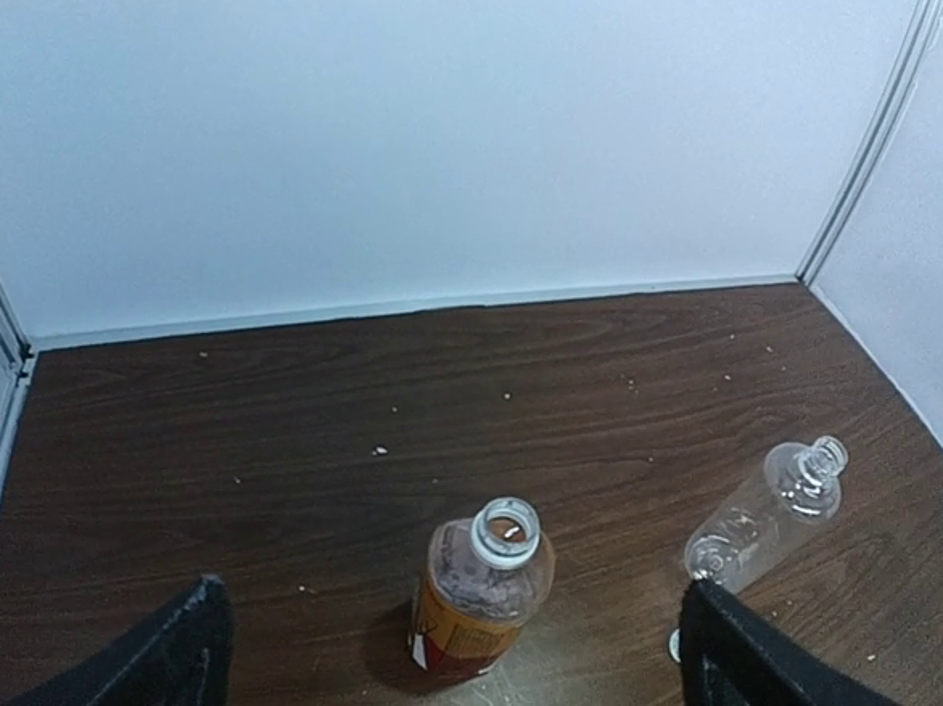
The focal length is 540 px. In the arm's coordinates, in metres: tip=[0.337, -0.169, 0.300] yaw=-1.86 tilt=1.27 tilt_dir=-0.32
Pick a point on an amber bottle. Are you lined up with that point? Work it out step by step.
Amber bottle: at (483, 591)
Going straight down, the gripper lands: below the image
Gap right in the image ≈ 0.031 m
Gap up in the image ≈ 0.062 m
Image right, in the arm's axes = (cos(yaw), sin(yaw)) = (cos(-1.86), sin(-1.86)) = (-0.285, -0.958)
Image up, in the arm's axes = (-sin(yaw), cos(yaw)) = (0.958, -0.285)
Move = gap right × image right + gap up × image up = 0.031 × (-0.285, -0.958) + 0.062 × (0.958, -0.285) = (0.051, -0.047) m
New position = tip + move = (0.337, -0.169) + (0.051, -0.047) = (0.388, -0.216) m
Length of the move = √(0.051² + (-0.047)²) = 0.069 m
Lined up (within 0.02 m)? 0.069 ≥ 0.02, so no
